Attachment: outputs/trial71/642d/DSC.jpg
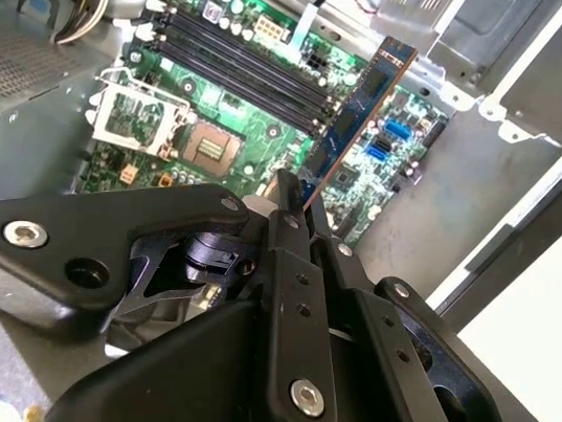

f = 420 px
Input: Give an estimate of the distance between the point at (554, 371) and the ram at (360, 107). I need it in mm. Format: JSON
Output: {"answer_mm": 810}
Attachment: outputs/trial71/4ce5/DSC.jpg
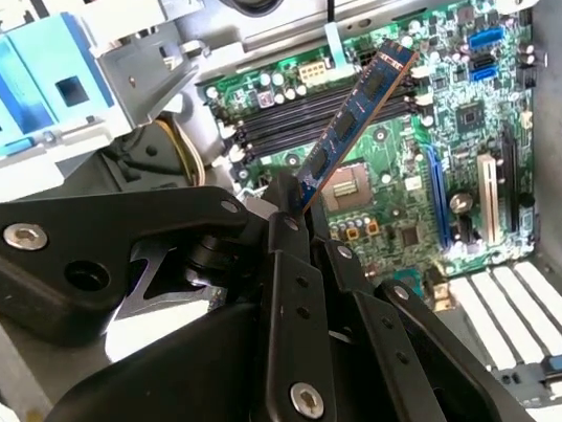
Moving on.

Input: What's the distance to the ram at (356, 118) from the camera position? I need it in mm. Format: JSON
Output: {"answer_mm": 135}
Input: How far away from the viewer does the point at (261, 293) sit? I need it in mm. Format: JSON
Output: {"answer_mm": 90}
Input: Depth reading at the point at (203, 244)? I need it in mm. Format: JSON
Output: {"answer_mm": 104}
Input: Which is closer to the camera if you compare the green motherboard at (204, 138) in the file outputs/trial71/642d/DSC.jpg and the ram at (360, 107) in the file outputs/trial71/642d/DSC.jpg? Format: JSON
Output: {"answer": "ram"}
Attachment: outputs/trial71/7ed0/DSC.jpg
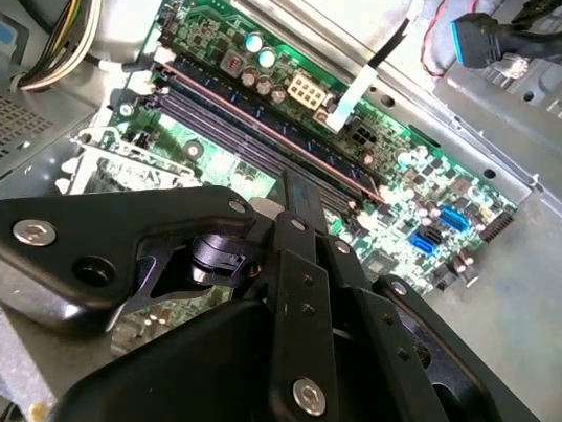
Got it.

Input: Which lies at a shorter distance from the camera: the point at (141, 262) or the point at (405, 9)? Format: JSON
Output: {"answer": "point at (141, 262)"}
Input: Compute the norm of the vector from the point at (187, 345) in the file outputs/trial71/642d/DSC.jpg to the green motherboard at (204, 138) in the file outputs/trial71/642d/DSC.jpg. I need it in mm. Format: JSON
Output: {"answer_mm": 284}
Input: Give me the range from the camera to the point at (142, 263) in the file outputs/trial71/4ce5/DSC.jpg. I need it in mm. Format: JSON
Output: {"answer_mm": 92}
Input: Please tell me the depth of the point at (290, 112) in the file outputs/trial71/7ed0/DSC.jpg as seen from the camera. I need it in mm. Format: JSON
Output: {"answer_mm": 236}
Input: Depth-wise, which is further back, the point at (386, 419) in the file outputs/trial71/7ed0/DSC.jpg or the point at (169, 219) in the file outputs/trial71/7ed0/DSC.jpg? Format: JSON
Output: {"answer": "point at (169, 219) in the file outputs/trial71/7ed0/DSC.jpg"}
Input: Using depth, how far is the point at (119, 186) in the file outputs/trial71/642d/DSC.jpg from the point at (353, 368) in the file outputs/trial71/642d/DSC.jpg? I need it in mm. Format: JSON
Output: {"answer_mm": 322}
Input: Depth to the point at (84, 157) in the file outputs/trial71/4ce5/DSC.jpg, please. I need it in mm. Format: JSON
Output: {"answer_mm": 221}
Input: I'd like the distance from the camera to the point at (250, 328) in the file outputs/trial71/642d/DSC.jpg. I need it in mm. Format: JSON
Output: {"answer_mm": 81}
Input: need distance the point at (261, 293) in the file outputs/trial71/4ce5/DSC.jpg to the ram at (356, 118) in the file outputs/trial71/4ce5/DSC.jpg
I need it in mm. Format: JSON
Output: {"answer_mm": 71}
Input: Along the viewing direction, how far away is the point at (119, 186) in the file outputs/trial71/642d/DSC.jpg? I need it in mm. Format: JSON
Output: {"answer_mm": 360}
